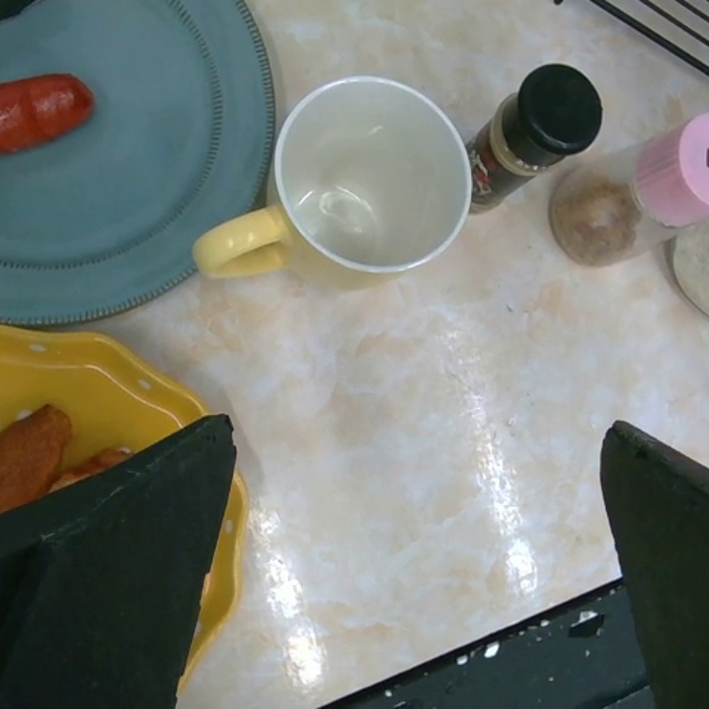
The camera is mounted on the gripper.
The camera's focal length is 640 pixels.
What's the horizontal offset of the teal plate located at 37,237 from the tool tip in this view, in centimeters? left: 17.8 cm
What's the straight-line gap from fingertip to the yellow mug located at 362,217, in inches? approximately 8.9 in
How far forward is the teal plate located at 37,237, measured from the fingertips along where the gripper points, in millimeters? approximately 156 mm
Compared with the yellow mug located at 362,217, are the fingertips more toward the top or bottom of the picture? bottom
